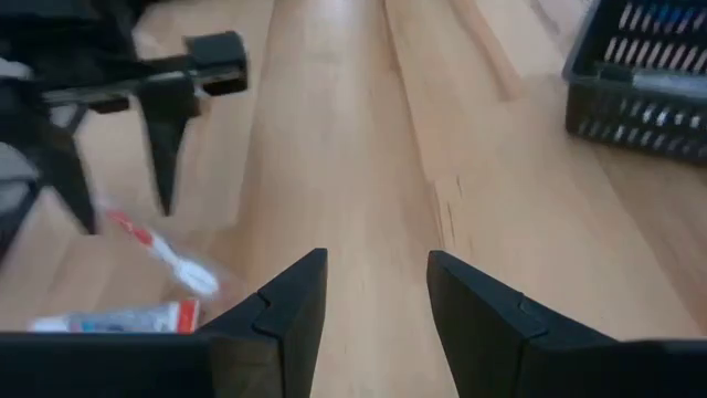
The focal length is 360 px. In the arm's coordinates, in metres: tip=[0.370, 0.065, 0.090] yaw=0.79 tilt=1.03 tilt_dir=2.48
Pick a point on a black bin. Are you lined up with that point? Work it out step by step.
Black bin: at (639, 33)
Where the gripper would land if it went straight down: (407, 352)
Error right in the picture ≈ 0.188 m
Error up in the picture ≈ 0.202 m
Picture right, in the arm's axes = (cos(yaw), sin(yaw)) = (cos(0.79), sin(0.79)) = (0.704, 0.710)
Picture up, in the arm's axes = (-sin(yaw), cos(yaw)) = (-0.710, 0.704)
Move = error right * picture right + error up * picture up = 0.188 * (0.704, 0.710) + 0.202 * (-0.710, 0.704) = (-0.011, 0.276) m
Target = tip + move = (0.370, 0.065) + (-0.011, 0.276) = (0.359, 0.341) m
Distance to move = sqrt((-0.011)^2 + 0.276^2) = 0.276 m
Lined up (within 0.02 m)? 0.276 >= 0.02, so no
